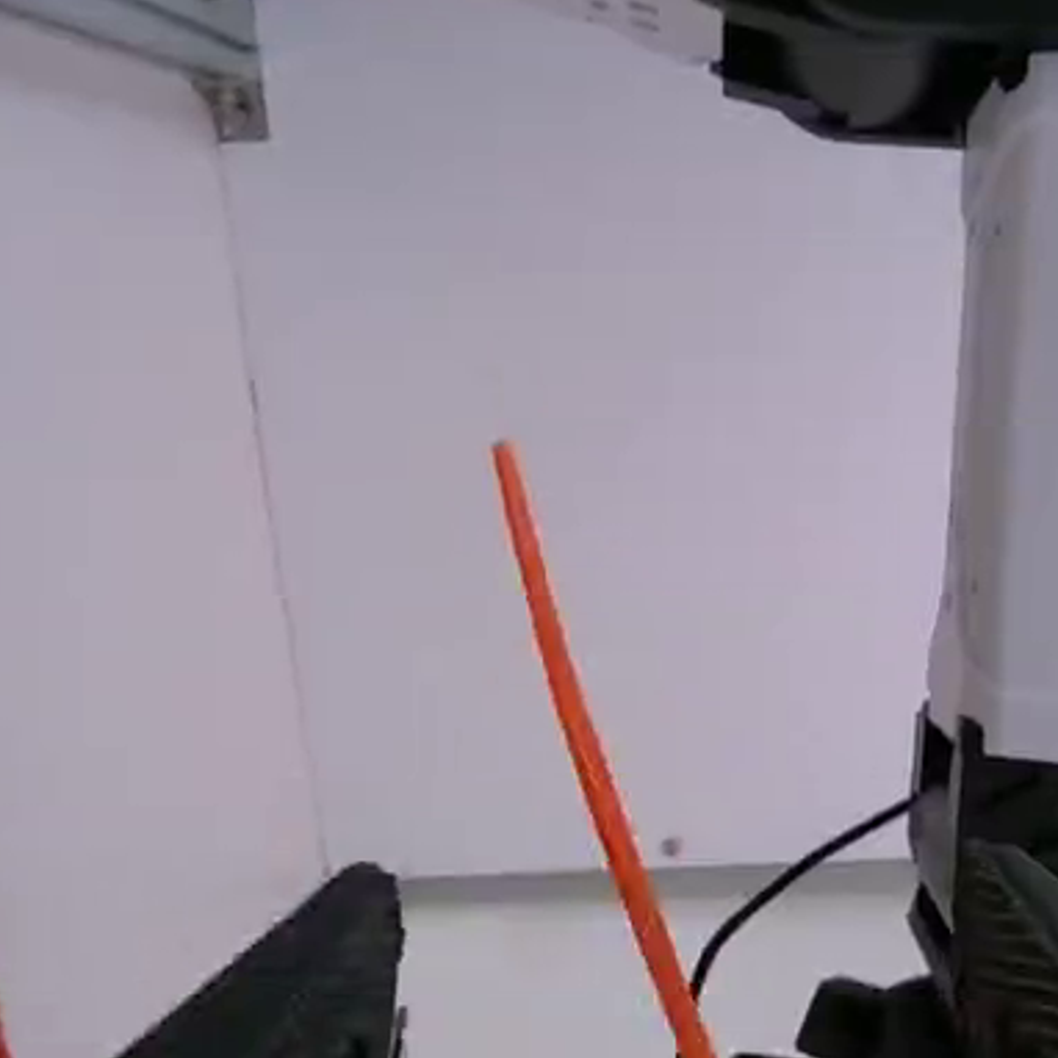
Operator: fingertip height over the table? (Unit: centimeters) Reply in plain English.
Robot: The tips are 35.0 centimeters up.
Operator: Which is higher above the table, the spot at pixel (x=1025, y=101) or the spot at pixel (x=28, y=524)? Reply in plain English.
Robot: The spot at pixel (x=1025, y=101) is higher.
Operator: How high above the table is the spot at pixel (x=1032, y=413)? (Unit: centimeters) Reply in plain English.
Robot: It's 43.4 centimeters up.
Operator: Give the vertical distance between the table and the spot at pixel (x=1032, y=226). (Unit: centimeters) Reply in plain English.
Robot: It's 43.5 centimeters up.
